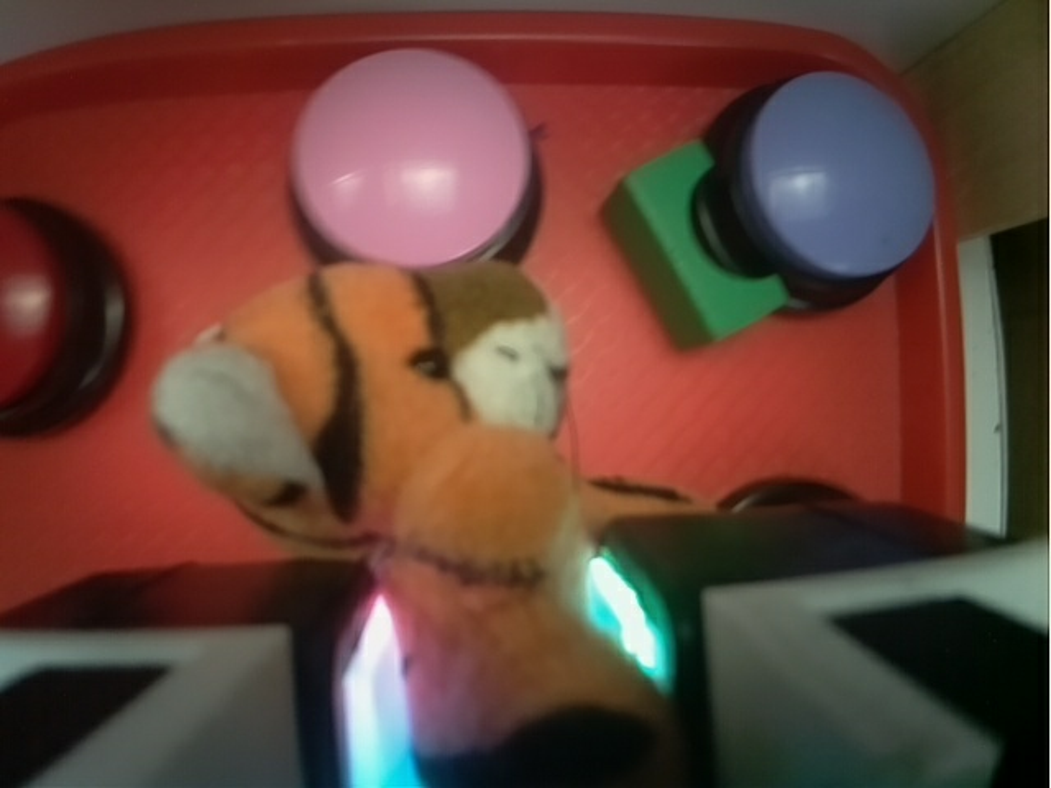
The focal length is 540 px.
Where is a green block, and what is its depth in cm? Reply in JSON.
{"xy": [706, 302], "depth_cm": 17.1}
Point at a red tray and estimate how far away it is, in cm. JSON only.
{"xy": [155, 132], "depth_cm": 18.8}
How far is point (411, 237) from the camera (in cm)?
16.2
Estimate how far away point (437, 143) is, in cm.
16.1
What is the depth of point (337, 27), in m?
0.18
